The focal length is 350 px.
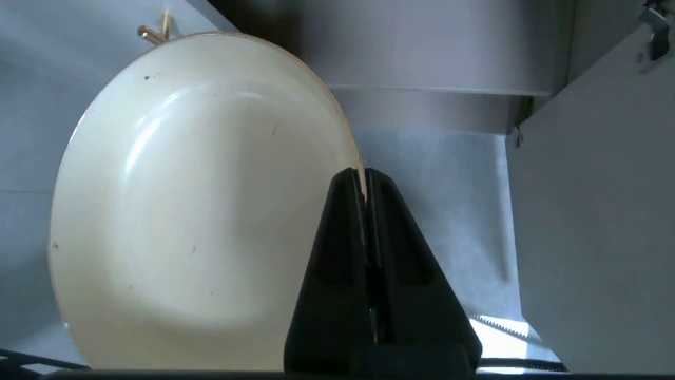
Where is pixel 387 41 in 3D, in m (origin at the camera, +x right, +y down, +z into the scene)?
(0.081, -0.238, 0.554)

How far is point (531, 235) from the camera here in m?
0.60

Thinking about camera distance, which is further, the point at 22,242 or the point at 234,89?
the point at 22,242

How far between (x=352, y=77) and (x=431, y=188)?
0.44 meters

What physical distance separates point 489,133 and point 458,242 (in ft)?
0.97

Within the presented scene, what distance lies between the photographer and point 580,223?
391mm

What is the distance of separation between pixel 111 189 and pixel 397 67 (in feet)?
1.55

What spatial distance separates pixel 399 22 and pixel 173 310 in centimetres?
53.3

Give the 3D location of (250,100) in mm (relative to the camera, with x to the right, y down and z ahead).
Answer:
(-42, -43, 166)

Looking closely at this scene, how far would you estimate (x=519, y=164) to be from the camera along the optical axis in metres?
0.66

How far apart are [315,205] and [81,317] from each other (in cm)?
11.7

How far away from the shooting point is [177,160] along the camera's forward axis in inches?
6.95

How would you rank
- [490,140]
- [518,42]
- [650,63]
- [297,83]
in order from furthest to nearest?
1. [490,140]
2. [518,42]
3. [650,63]
4. [297,83]

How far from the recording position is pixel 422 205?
91.3 centimetres

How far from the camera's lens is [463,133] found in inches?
30.62

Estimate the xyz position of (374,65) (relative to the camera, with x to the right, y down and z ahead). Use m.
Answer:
(0.061, -0.200, 0.559)

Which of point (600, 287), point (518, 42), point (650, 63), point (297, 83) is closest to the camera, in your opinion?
point (297, 83)

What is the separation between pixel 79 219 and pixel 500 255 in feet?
2.97

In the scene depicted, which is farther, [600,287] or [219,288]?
[600,287]

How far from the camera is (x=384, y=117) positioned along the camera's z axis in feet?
2.69

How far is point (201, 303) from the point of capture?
169 mm

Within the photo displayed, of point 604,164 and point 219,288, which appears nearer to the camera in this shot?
point 219,288

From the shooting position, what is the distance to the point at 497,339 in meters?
0.90
